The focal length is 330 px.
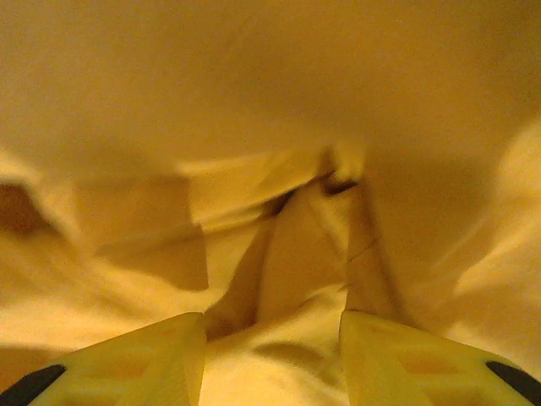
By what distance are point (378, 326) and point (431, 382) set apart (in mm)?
22

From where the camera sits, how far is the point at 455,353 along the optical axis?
0.217ft

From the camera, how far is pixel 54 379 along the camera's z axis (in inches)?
2.37

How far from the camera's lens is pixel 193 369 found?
82 millimetres

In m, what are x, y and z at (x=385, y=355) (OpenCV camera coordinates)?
(0.024, 0.030, 0.066)

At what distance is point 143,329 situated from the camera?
79 mm

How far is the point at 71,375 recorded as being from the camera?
0.061 metres

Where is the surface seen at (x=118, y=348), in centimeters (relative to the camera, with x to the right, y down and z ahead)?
(-3.2, 3.1, 7.1)

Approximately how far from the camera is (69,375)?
6.1cm

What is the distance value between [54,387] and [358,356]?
6.1 centimetres

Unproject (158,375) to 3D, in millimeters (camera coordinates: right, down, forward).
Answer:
(-20, 31, 61)

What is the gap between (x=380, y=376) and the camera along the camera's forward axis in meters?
0.061

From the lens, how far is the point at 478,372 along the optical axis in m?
0.060

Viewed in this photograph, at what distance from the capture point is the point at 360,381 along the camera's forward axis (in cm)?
7.4
